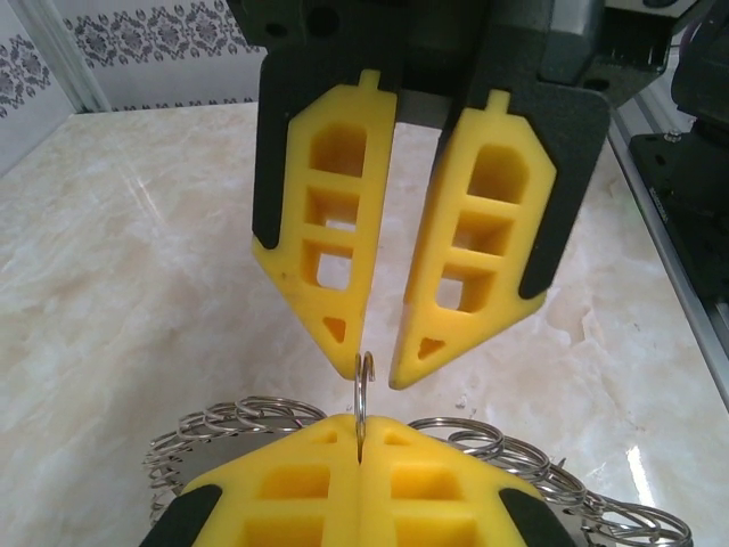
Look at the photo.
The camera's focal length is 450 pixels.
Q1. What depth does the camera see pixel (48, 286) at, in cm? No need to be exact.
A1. 40 centimetres

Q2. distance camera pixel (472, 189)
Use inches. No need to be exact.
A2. 4 inches

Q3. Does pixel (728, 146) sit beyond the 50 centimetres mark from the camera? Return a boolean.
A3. False

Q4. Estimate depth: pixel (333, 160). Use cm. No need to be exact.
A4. 10 centimetres

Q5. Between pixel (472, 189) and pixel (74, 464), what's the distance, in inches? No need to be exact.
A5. 12 inches

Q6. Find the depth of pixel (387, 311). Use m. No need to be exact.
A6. 0.33 metres

